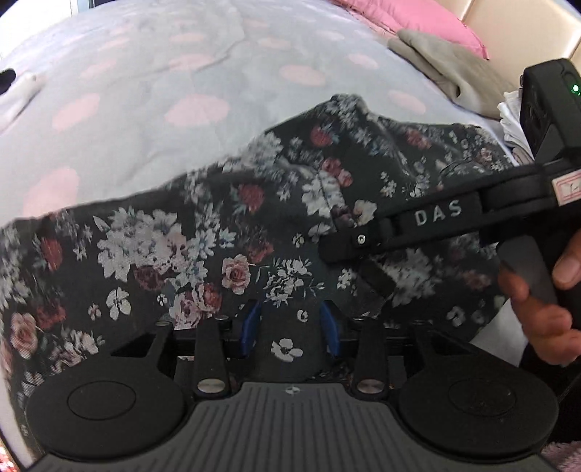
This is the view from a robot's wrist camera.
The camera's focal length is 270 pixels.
the dark floral-print cotton garment at (225, 232)-to-grey pink-spotted bedspread at (152, 84) depth gap: 108 mm
the spot at pixel (458, 326) distance from viewpoint: 181 mm
additional distance the spot at pixel (326, 180) beyond the spot at pixel (214, 296): 54 mm
line length the grey pink-spotted bedspread at (152, 84) to the dark floral-print cotton garment at (225, 232): 272 mm
estimated 3D distance, the spot at pixel (326, 180) to the spot at pixel (169, 253): 128 mm
measured depth of the spot at pixel (169, 253): 155 mm
